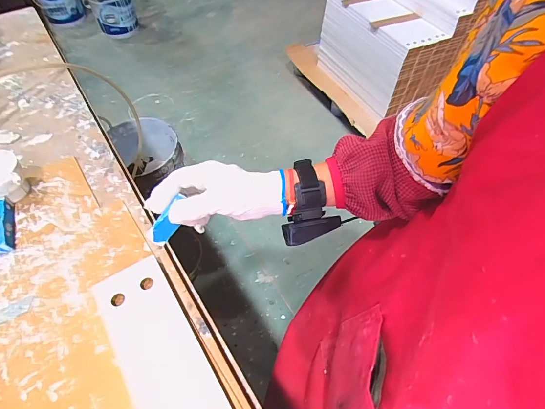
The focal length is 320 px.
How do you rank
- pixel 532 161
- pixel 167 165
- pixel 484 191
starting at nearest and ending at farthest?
pixel 532 161 < pixel 484 191 < pixel 167 165

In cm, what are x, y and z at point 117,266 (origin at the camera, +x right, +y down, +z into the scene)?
(-18.3, 7.3, 36.6)

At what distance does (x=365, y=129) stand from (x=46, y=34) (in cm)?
125.3

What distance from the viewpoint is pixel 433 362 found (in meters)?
0.199

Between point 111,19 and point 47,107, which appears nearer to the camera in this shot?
point 47,107

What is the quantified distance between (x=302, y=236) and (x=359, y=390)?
16.6 cm

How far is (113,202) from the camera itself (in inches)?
16.61

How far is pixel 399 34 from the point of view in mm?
1303

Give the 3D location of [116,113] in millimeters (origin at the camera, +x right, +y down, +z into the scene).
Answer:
(-963, -557, 1891)

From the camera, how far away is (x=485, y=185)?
0.191m

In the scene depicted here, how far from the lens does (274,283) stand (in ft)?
3.884

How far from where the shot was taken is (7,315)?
33.0 cm

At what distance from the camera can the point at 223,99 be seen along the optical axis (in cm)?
182.3

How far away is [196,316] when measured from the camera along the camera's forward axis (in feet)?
1.119

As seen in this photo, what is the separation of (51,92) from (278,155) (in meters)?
1.081

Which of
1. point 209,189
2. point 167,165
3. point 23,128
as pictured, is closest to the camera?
point 209,189

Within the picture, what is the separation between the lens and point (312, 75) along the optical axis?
5.649 feet

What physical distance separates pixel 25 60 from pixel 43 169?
1.153 ft

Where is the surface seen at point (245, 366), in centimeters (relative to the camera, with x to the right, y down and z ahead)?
(-8.9, 52.4, 102.7)

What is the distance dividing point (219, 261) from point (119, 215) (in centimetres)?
82.8

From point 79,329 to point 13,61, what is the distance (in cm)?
62.5

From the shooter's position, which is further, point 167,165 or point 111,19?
point 111,19

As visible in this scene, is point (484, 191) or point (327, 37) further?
point (327, 37)
